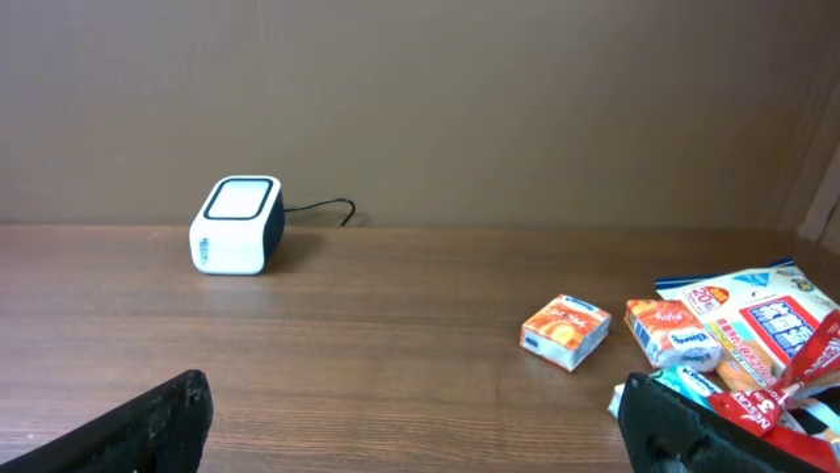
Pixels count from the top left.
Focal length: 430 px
- Need depth of the orange box seen at (566,331) from the camera. Roughly is fine.
- 37 cm
- Teleop here, how wide is the orange box seen at (566,331) so I can set the jaws? Roughly is fine.
- 6 cm
